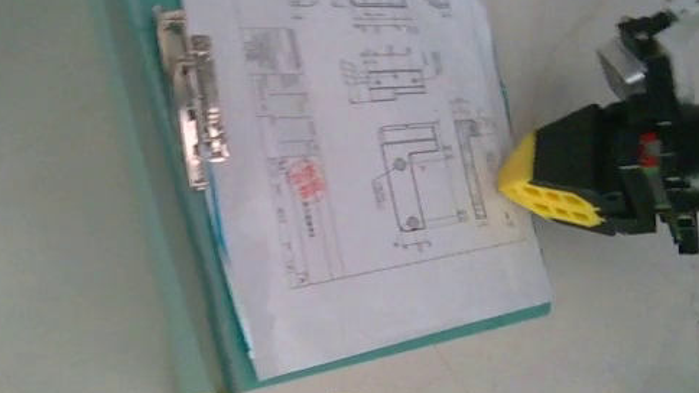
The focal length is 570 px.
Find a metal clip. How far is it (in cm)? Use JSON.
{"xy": [185, 54], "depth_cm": 29.8}
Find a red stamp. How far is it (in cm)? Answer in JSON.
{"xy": [306, 181], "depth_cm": 31.5}
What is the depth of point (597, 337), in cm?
37.9
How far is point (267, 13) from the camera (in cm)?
32.4
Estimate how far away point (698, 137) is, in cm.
27.2
